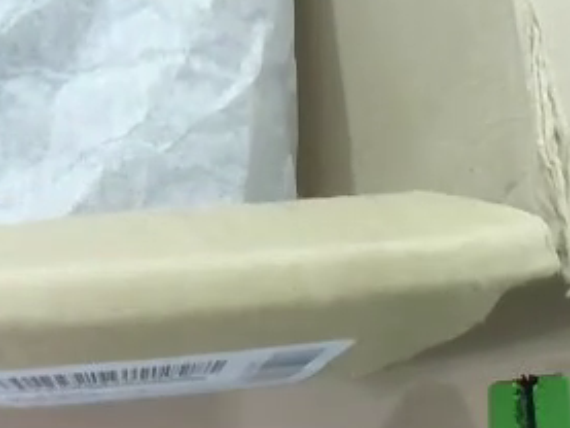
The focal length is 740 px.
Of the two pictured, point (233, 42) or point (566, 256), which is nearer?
point (566, 256)

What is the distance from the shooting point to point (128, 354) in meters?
0.08

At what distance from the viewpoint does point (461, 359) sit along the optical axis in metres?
0.18

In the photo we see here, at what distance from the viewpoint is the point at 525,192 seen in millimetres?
84

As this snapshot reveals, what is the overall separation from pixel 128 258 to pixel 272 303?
1.5 cm

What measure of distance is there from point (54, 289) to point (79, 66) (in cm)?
6.5

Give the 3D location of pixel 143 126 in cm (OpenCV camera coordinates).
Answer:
(-2.4, -1.4, 12.2)

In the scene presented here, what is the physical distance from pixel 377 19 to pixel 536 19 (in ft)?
0.15

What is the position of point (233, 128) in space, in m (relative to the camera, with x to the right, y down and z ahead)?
(-0.009, -0.015, 0.127)

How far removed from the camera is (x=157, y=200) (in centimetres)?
11.9

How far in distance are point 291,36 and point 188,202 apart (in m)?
0.04

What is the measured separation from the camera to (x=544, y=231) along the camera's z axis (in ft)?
0.25

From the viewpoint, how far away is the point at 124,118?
0.12 meters

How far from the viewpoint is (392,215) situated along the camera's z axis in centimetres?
7.8

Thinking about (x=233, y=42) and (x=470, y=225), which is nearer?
(x=470, y=225)

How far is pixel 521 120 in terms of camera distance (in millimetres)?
85

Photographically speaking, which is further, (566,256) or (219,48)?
(219,48)

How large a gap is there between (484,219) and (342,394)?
4.18 inches

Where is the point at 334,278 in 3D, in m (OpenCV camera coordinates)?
(0.005, 0.006, 0.072)

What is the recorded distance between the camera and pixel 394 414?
17.5 centimetres

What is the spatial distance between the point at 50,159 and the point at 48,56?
18mm
